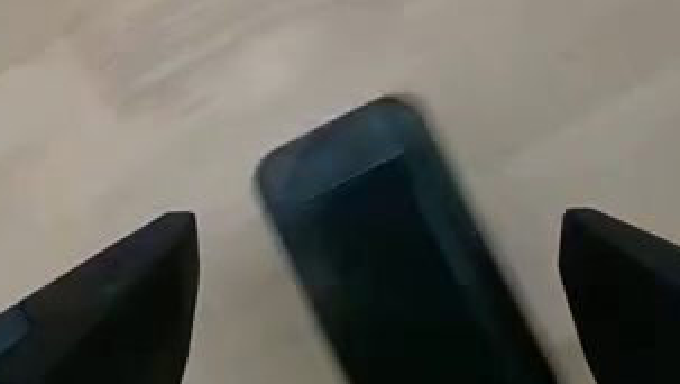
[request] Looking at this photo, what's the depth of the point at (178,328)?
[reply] 0.097 m.
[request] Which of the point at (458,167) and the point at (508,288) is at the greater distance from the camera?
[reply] The point at (458,167).
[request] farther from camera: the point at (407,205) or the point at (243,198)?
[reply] The point at (243,198).
